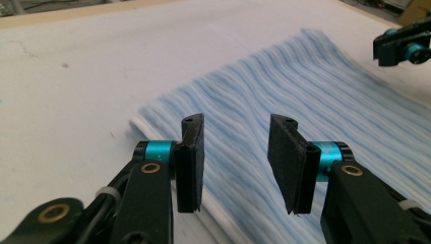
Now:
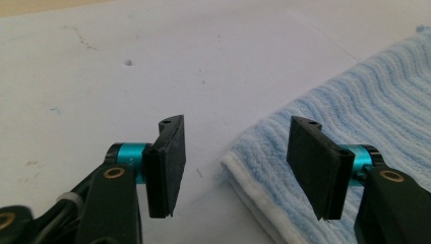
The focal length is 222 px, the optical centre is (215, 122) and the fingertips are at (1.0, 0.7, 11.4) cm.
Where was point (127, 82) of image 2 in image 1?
[62, 79]
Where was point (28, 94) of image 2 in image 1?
out of view
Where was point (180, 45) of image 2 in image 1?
[111, 51]
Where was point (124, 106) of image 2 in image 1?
[58, 95]
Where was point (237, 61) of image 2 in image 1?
[157, 60]
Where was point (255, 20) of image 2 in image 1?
[178, 31]
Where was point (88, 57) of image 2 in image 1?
[30, 62]
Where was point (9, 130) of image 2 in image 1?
out of view
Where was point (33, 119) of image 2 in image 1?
out of view
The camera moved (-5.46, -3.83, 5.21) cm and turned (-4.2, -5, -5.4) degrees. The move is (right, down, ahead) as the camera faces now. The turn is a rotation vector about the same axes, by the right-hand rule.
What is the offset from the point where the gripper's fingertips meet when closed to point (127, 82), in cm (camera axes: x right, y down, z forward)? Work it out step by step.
Same point in image 1: (62, 79)
Lens distortion: small
Corrected for the turn = (62, 79) rotated by (4.2, 5, 5.4) degrees = (92, 52)
Shift in x = 92 − 127 = -35 px
Pixels from centre = 92 − 215 = -123 px
Depth = (focal length × move right − pixels from centre × move ahead) / shift = (222 × (-5.46) − (-123) × 5.21) / (-35) = (-1212.12 − (-640.83)) / (-35) = -571.29 / (-35) = 16.3 cm
Right of the camera = (x − centre x) × depth / focal length = (127 − 215) × 16.3 / 222 = -6.5 cm
Down from the camera = (y − centre y) × depth / focal length = (82 − 122) × 16.3 / 222 = -2.9 cm
From the fingertips = (right, down, depth) − fingertips = (-6.5, -2.9, 16.3) − (1.0, 0.7, 11.4) = (-7.5, -3.6, 4.9) cm
Between the fingers? no
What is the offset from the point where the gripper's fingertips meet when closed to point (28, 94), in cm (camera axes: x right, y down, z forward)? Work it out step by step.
Same point in image 1: out of view, so can't triangulate
Estimated depth ≈ 13.8 cm
Right of the camera ≈ -11.8 cm
Down from the camera ≈ -1.8 cm
From the fingertips = (right, down, depth) − fingertips = (-11.8, -1.8, 13.8) − (1.0, 0.7, 11.4) = (-12.8, -2.5, 2.4) cm
Between the fingers? no
